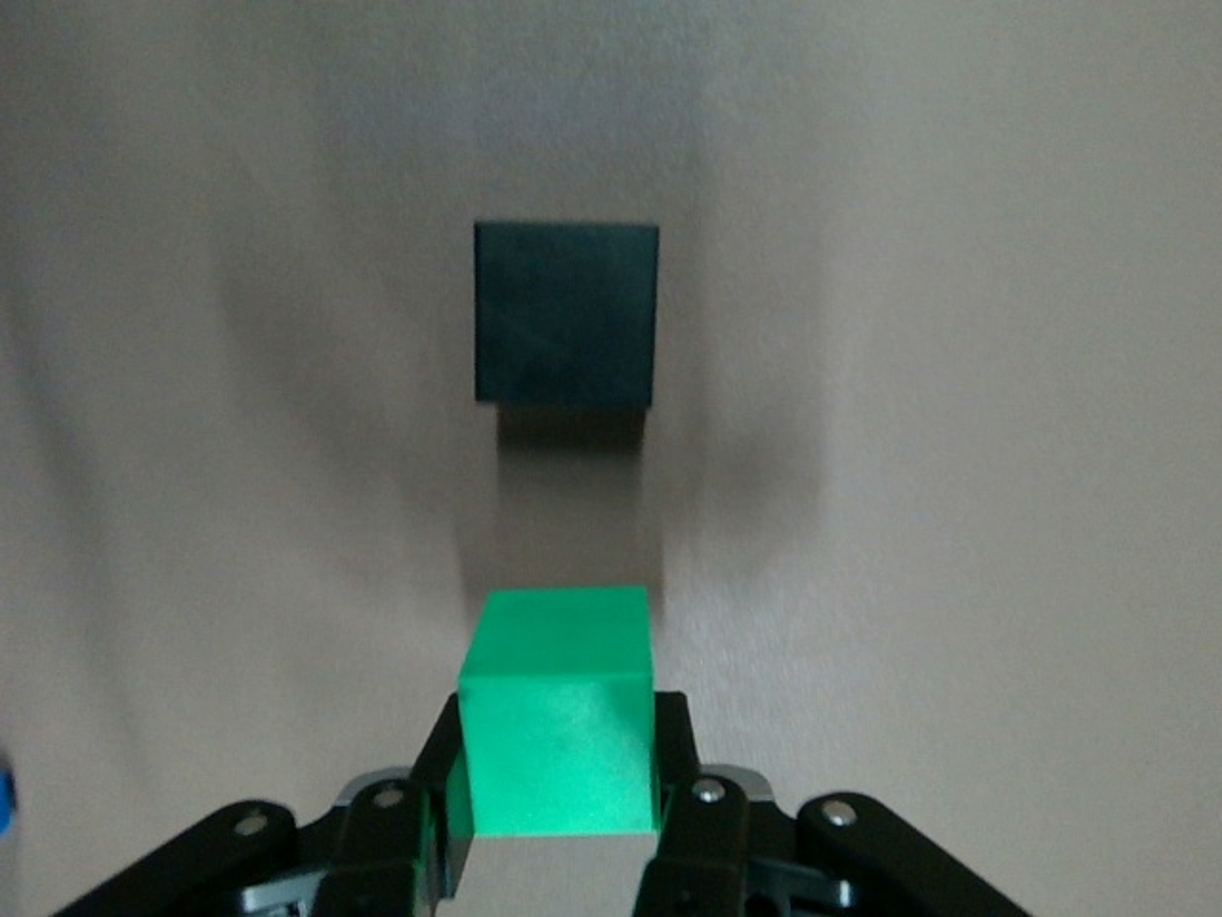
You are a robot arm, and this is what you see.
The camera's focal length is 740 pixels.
The estimated width of the black cube at pixel (568, 312) is 0.03m.
The true width of the green cube at pixel (558, 736) is 0.03m.
The actual length of the green cube at pixel (558, 736) is close to 0.05m.
